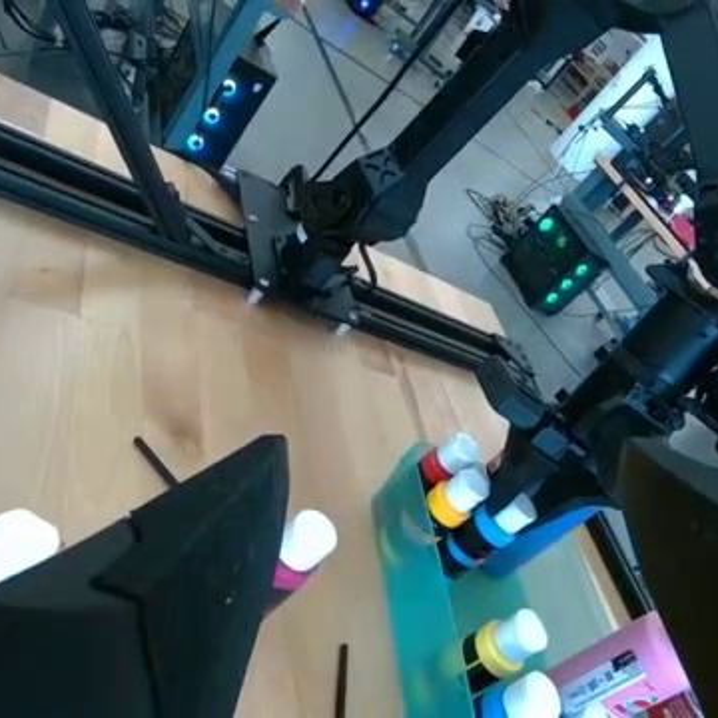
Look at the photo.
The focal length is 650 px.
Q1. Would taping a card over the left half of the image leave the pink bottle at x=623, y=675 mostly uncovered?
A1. Yes

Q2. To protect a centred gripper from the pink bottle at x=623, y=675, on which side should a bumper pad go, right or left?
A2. Right

